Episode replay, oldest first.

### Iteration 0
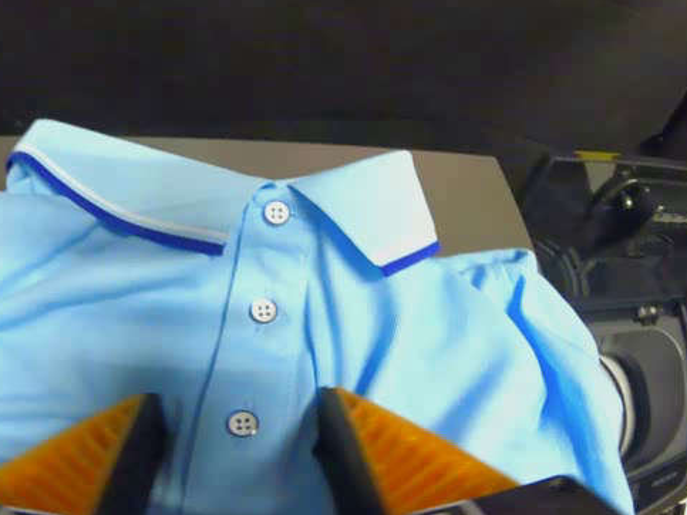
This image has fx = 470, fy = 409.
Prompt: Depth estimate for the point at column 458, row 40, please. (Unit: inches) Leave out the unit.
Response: 25.6


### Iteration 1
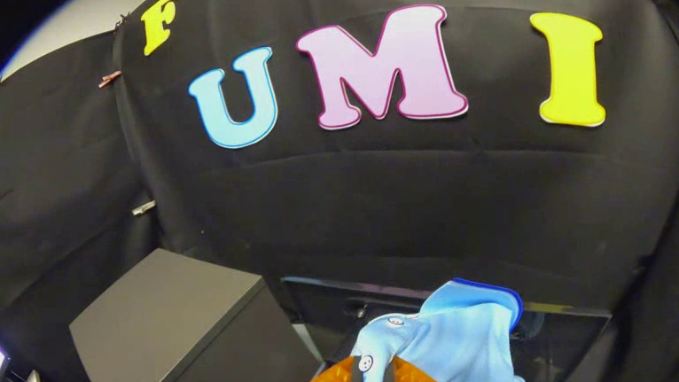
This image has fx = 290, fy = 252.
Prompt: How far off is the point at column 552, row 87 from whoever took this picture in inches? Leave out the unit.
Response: 17.7

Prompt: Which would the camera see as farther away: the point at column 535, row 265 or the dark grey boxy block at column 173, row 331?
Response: point at column 535, row 265


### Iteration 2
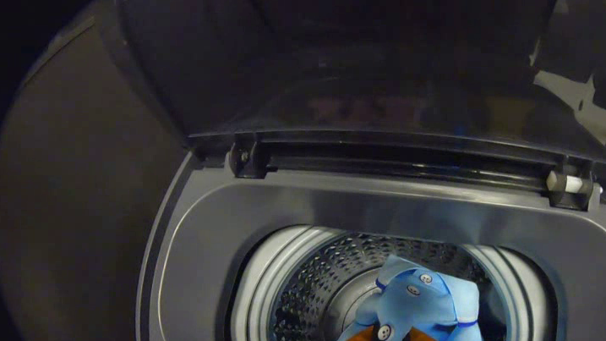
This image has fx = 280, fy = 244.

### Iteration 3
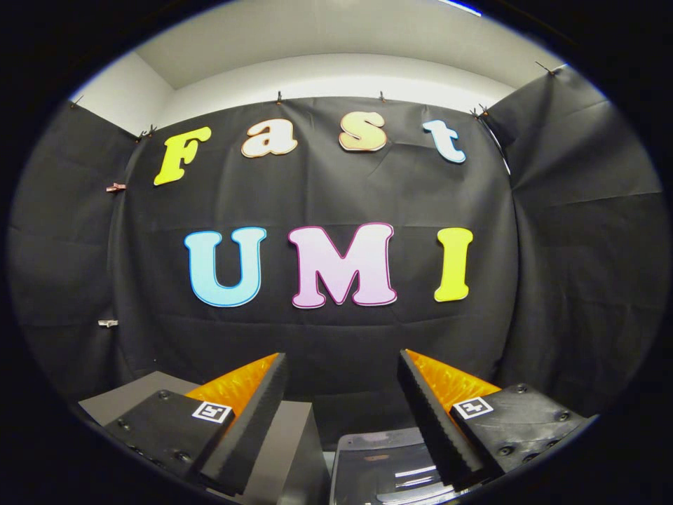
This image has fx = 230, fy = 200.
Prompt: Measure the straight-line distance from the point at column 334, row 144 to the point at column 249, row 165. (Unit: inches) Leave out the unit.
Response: 13.3

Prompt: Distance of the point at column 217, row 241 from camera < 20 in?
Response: No

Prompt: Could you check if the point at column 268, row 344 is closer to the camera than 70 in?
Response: Yes

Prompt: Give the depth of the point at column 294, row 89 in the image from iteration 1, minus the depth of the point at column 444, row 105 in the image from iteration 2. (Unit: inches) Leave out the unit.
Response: 21.8

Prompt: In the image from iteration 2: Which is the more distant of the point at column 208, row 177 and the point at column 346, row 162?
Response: point at column 208, row 177

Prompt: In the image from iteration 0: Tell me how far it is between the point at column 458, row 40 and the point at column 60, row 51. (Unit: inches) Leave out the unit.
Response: 24.4

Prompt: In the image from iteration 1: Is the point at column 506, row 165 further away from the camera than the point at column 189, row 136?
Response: No

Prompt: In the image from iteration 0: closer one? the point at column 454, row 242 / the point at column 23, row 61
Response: point at column 454, row 242

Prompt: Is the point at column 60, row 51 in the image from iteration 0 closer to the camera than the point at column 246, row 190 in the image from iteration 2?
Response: No

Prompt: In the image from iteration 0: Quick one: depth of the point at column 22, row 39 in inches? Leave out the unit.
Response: 19.3

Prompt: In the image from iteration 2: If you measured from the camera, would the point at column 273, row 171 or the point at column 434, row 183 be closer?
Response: point at column 434, row 183

